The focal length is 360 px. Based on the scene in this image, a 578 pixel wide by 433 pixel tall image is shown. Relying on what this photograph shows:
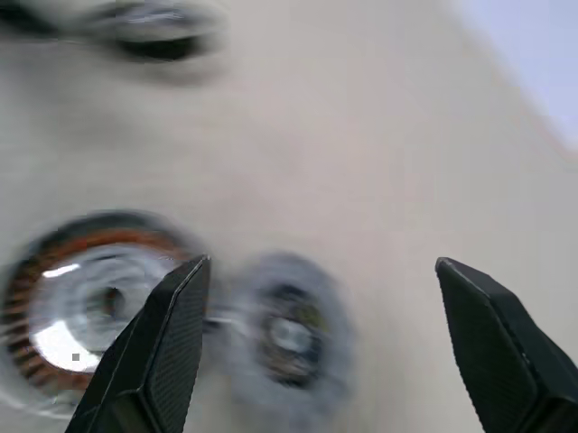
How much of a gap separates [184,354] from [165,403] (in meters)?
0.013

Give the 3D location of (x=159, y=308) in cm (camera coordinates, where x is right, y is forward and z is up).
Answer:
(-2.7, 7.6, -2.0)

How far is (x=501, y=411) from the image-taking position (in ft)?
0.231

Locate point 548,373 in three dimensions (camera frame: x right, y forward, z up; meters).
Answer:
(0.046, 0.062, -0.028)

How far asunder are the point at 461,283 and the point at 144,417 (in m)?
0.077

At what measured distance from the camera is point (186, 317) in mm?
83

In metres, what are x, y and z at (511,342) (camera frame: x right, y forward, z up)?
(0.045, 0.069, -0.025)

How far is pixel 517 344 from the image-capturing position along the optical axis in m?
0.068

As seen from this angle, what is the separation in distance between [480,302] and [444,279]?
0.018m

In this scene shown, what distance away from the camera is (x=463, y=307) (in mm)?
88

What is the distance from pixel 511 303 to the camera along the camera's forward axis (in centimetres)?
7.8

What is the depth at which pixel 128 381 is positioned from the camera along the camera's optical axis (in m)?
0.063

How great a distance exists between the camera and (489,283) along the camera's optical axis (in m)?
0.085

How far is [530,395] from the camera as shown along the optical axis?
2.46 inches

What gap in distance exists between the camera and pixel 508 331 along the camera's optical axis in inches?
2.82

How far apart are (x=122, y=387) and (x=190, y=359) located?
0.024 meters
